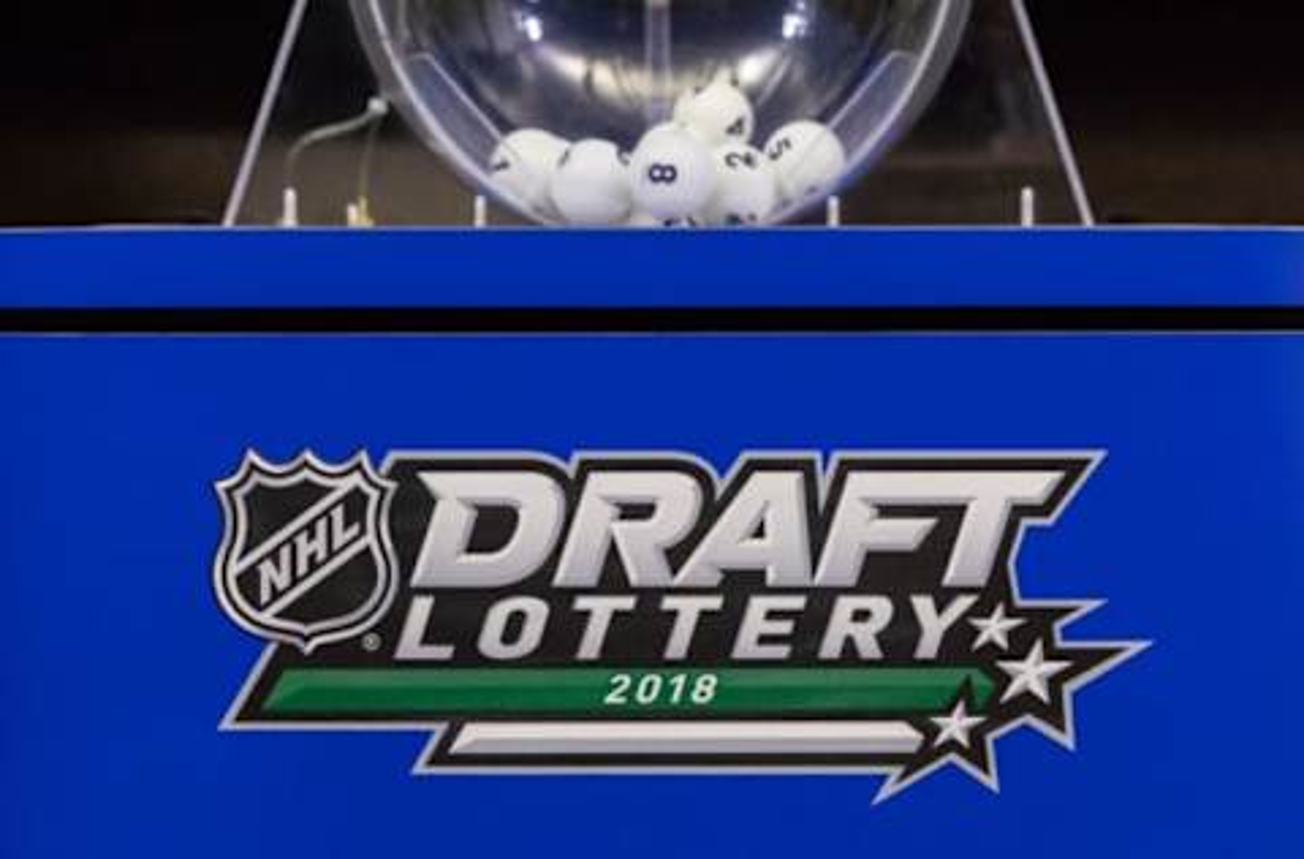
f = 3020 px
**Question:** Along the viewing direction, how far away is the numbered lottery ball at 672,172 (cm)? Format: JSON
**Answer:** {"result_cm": 131.4}

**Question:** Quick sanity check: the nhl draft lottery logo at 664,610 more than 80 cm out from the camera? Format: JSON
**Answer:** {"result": true}

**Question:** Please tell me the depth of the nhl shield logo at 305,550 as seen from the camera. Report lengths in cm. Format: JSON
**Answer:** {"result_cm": 119.2}

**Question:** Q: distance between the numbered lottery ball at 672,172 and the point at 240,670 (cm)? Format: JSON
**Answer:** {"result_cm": 29.4}

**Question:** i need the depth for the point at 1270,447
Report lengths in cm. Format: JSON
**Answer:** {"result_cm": 120.0}

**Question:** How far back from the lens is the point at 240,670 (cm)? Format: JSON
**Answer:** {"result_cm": 119.6}

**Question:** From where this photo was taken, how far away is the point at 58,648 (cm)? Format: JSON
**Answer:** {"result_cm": 120.3}

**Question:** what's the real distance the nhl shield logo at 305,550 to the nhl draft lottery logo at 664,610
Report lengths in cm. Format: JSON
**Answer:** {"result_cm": 14.4}

